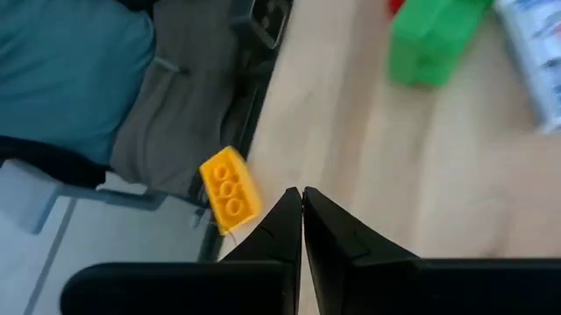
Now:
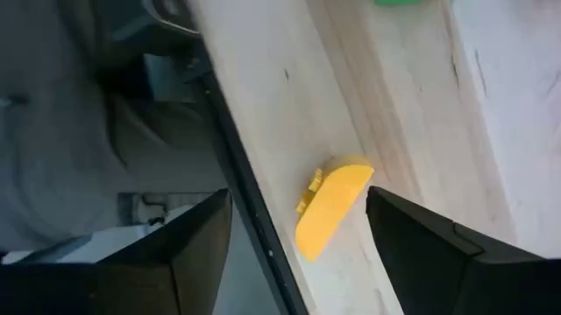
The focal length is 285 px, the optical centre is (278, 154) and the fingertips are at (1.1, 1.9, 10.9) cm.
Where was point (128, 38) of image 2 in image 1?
[235, 26]
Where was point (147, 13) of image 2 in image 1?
[247, 14]
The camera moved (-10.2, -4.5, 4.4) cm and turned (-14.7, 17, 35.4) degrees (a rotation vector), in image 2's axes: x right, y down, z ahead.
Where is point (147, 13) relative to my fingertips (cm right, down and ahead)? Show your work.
In image 1: (247, 14)
Lens distortion: small
Without the rotation = (247, 14) rotated by (14.7, -17, -35.4) degrees = (15, -24)
Disparity in x = 15 - 147 = -132 px
Pixels from centre = 15 - 278 = -263 px
Depth = (focal length × move right - pixels from centre × move ahead) / disparity = (285 × (-10.2) - (-263) × 4.4) / (-132) = (-2907 - (-1157.2)) / (-132) = -1749.8 / (-132) = 13.3 cm
Right of the camera = (x - centre x) × depth / focal length = (147 - 278) × 13.3 / 285 = -6.1 cm
Down from the camera = (y - centre y) × depth / focal length = (13 - 154) × 13.3 / 285 = -6.6 cm
Offset = (right, down, depth) - fingertips = (-6.1, -6.6, 13.3) - (1.1, 1.9, 10.9) = (-7.2, -8.5, 2.4) cm
Between the fingers? no
